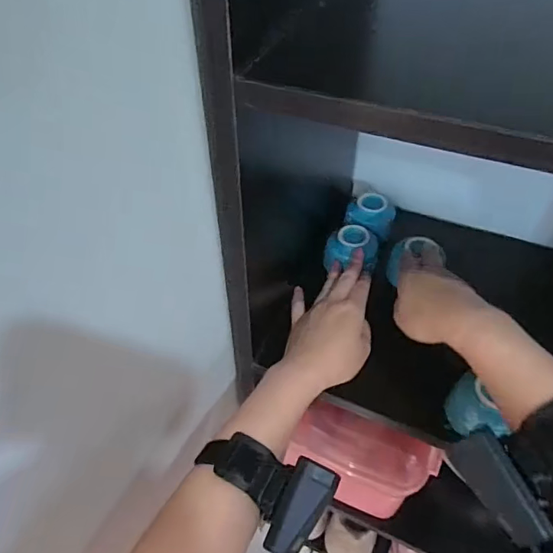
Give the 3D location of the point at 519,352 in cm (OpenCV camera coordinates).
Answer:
(16.3, 5.1, 33.0)

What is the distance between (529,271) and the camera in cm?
70.7

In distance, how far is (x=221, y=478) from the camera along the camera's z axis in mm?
349

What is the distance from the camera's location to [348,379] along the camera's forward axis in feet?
1.410

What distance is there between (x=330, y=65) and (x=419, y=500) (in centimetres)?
57.5

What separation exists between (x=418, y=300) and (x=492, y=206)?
0.310 metres

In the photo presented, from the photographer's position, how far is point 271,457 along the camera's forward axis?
1.182 feet

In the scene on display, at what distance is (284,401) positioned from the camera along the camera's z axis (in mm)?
394

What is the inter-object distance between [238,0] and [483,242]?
510mm

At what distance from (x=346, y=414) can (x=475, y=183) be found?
14.02 inches

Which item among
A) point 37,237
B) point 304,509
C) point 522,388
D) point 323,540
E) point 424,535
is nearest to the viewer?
point 522,388

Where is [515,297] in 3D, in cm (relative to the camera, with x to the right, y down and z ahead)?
(35.2, 3.1, 72.5)

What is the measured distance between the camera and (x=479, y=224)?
643 mm

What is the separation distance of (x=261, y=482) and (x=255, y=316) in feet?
0.631

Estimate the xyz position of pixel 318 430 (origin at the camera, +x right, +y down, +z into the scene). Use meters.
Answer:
(0.059, 0.216, 0.677)

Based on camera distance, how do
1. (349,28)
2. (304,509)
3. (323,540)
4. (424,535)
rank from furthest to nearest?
1. (323,540)
2. (424,535)
3. (349,28)
4. (304,509)

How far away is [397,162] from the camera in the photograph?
642mm

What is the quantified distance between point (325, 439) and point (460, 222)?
348 millimetres

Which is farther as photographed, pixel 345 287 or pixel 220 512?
pixel 345 287

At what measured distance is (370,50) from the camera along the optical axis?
0.509m

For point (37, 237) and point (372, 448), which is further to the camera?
point (372, 448)

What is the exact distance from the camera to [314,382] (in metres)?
0.407

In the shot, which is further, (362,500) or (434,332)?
(362,500)
